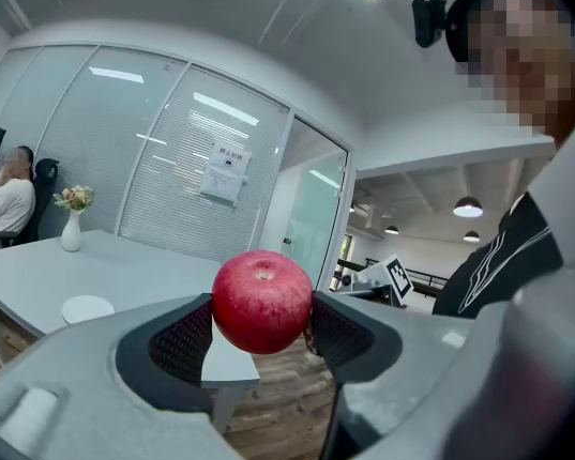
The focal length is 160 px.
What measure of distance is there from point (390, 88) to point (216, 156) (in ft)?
8.29

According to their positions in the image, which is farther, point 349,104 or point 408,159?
point 349,104

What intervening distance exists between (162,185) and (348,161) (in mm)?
2100

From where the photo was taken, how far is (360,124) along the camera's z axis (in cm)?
202.1

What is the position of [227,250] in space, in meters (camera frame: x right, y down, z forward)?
(-0.497, 0.181, 1.290)

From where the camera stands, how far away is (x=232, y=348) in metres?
0.41

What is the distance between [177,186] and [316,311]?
4.336ft

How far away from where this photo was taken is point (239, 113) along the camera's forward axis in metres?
1.20

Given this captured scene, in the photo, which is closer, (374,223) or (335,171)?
(335,171)

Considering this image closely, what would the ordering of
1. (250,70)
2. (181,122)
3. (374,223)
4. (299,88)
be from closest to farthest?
(181,122)
(250,70)
(299,88)
(374,223)

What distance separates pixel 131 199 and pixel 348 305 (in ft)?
4.70

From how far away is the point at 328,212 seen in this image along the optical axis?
1943 mm

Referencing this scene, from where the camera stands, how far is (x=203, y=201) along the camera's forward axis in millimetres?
1150

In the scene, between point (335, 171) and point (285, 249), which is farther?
point (335, 171)

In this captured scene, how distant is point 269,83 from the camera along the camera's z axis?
4.247 ft

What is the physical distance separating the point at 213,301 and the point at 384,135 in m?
2.52

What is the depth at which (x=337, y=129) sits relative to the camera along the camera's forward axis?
1802 millimetres

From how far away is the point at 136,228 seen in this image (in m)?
0.90

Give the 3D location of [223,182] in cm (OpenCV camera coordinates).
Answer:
(-51.8, -38.6, 120.5)

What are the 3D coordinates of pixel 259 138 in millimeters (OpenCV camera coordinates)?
(-241, -838, 1322)

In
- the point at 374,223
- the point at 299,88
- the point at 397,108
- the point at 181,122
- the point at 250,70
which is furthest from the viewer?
the point at 374,223

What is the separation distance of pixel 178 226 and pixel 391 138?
2.52m

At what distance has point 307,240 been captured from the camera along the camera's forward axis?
1837 millimetres
